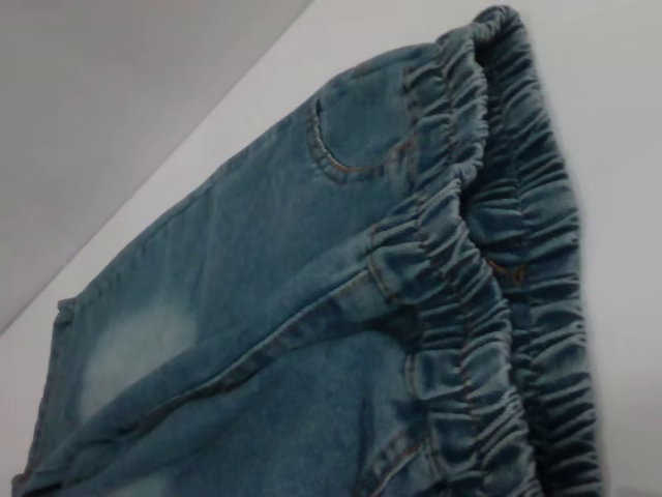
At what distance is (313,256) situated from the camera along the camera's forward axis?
32.4cm

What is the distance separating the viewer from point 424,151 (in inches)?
11.11

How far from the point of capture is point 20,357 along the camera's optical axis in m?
0.69

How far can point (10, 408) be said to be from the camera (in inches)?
26.00

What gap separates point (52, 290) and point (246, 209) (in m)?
0.39

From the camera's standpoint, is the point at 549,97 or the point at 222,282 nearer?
the point at 549,97

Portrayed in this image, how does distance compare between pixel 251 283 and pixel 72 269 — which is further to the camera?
pixel 72 269

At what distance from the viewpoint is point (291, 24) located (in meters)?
0.46

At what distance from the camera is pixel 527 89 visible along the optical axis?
25.7 centimetres

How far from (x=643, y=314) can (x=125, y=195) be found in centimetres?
50.3

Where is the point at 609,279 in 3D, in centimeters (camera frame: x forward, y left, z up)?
(20.8, -8.9, -1.0)

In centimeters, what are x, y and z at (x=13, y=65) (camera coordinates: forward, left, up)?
(45.6, 23.5, 13.2)

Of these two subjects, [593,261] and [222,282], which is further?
[222,282]

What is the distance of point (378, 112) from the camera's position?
0.32 meters

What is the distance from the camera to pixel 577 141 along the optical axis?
23.5 cm

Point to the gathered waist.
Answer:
(486,269)

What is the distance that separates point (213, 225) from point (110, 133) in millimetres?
173

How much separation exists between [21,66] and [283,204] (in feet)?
0.80
